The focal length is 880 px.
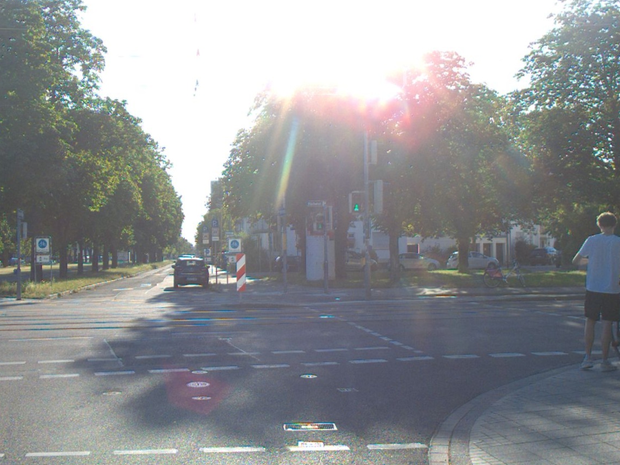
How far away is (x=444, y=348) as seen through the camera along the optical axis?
13.5 metres

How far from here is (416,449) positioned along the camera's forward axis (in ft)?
23.3

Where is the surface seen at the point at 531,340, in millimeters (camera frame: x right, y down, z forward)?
(3581, 1674, 14561)

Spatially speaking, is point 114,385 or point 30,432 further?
point 114,385

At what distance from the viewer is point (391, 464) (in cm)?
661

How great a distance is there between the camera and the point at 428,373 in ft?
36.7

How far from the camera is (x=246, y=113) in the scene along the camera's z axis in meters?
46.8

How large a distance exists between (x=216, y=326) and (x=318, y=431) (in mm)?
9501

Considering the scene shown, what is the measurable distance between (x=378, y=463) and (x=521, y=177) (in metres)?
29.0

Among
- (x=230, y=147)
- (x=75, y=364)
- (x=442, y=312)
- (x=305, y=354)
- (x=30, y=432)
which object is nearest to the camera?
(x=30, y=432)

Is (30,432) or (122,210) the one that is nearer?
(30,432)

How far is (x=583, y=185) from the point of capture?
3429 cm

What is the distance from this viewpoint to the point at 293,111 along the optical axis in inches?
1767

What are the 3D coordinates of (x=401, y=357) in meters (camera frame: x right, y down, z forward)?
(1.31, 1.71, 12.75)

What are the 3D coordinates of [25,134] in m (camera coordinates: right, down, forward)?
(-12.11, -4.01, 36.71)

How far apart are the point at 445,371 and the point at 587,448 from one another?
460cm

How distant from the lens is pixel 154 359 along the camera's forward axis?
1248cm

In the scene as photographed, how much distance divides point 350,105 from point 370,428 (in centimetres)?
2849

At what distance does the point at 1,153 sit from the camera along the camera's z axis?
113 feet

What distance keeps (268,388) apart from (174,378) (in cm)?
152

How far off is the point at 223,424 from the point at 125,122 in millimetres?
43172

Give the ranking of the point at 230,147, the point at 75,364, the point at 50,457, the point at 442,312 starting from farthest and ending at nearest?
the point at 230,147 → the point at 442,312 → the point at 75,364 → the point at 50,457
